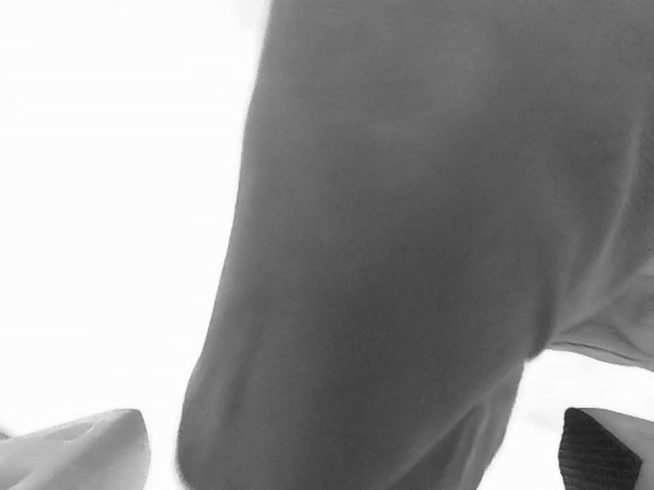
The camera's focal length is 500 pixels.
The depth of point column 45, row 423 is 28 centimetres.
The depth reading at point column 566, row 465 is 9 centimetres.
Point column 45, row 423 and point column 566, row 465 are 28 centimetres apart.
